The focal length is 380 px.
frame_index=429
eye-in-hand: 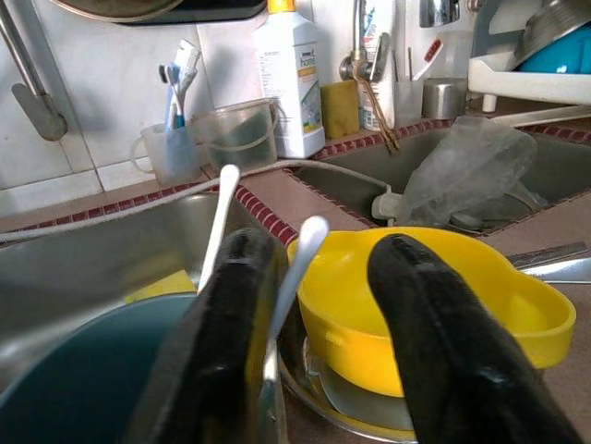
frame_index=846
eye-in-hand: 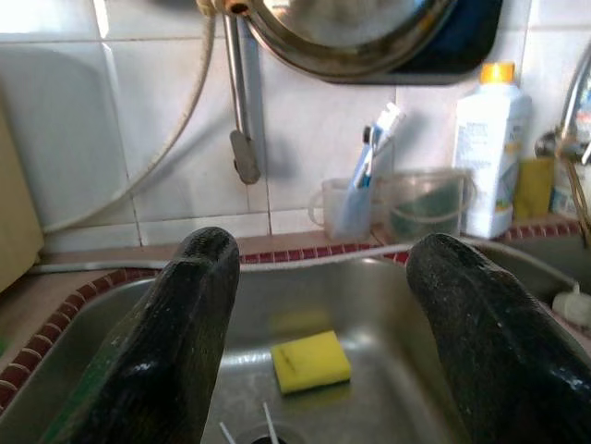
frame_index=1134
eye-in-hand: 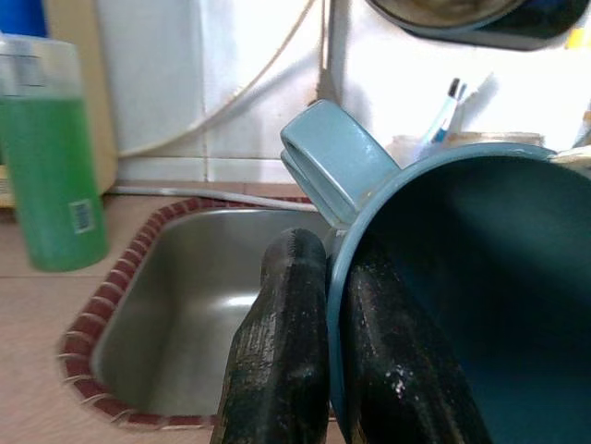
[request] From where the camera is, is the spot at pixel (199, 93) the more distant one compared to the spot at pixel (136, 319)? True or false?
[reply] true
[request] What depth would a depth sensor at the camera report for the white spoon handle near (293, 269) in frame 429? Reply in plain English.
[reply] Estimated at 9.7 cm.
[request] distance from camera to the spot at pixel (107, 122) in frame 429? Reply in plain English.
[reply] Roughly 53.2 cm from the viewpoint.
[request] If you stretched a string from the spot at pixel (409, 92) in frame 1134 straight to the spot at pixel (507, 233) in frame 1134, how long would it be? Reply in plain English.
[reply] Somewhere around 47.2 cm.
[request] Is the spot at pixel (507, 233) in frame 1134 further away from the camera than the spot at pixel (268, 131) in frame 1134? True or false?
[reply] false
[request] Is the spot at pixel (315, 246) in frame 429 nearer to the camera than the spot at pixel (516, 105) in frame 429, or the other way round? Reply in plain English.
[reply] the spot at pixel (315, 246) in frame 429
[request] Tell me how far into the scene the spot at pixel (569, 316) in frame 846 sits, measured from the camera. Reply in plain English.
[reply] Estimated at 54.7 cm.
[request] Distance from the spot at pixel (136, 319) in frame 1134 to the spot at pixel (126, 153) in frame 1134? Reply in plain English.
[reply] Best guess: 28.5 cm.
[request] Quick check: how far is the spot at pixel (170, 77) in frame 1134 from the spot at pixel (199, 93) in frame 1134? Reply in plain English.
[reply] I'd say 4.1 cm.
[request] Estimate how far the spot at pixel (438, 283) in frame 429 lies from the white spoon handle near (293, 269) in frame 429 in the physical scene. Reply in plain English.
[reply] Roughly 3.8 cm.
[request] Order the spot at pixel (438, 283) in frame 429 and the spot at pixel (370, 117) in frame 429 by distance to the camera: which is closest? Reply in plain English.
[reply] That would be the spot at pixel (438, 283) in frame 429.
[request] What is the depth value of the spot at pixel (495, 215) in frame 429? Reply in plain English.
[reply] Around 61.7 cm.
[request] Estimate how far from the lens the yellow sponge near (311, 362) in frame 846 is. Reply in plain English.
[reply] I'd say 49.5 cm.
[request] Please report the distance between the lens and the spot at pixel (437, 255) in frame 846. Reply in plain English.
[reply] Its depth is about 9.2 cm.
